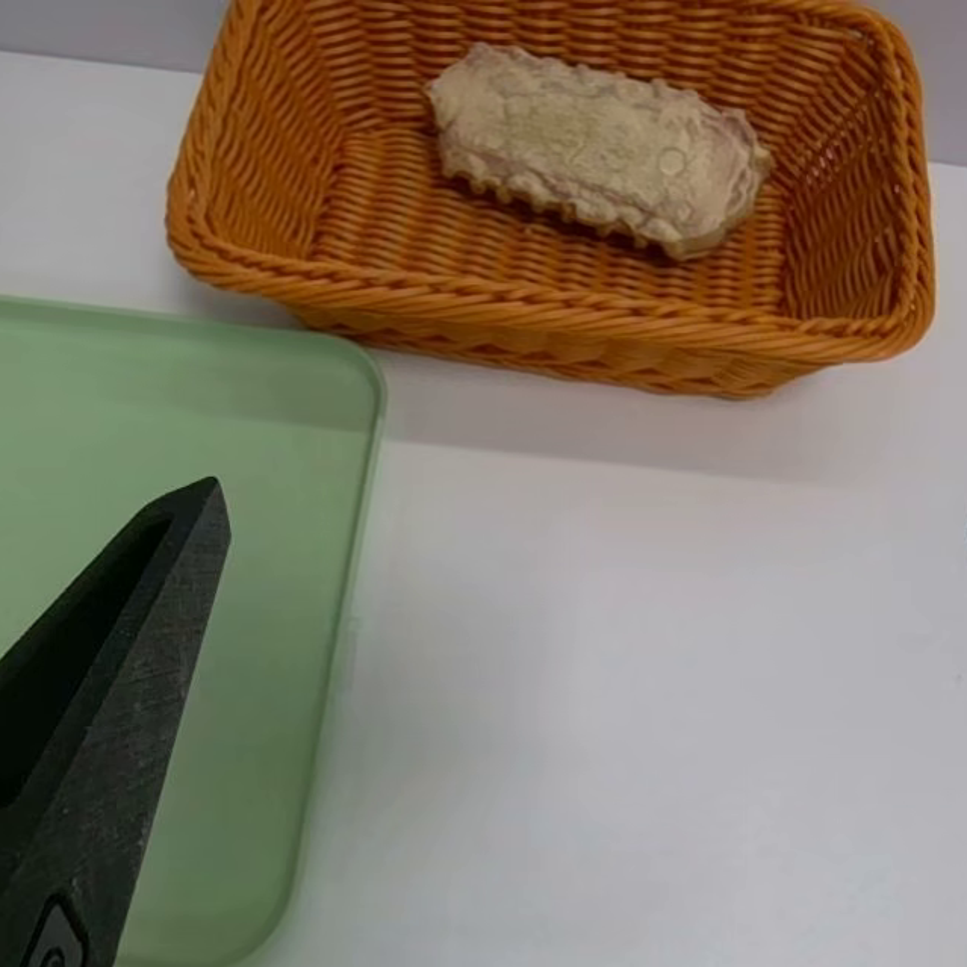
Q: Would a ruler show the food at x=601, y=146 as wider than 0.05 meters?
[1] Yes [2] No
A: 1
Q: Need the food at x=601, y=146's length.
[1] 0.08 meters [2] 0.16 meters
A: 2
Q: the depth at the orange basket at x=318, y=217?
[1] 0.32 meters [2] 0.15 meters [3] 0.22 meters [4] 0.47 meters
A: 4
